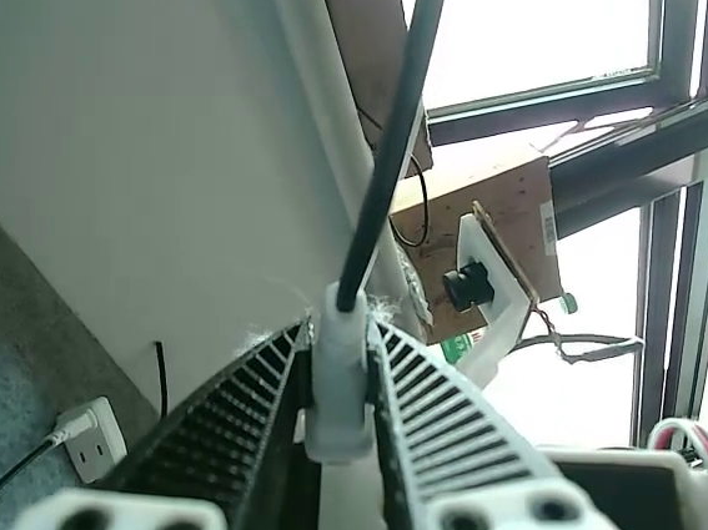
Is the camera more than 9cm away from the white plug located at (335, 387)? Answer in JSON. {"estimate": true}
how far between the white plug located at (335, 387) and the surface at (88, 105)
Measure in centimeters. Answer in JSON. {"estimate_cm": 34.1}
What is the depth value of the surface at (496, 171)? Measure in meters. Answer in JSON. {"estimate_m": 0.561}
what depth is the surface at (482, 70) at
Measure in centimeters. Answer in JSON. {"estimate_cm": 84.2}
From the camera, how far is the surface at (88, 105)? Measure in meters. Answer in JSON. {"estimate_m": 0.381}
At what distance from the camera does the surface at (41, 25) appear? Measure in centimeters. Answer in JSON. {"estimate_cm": 34.4}
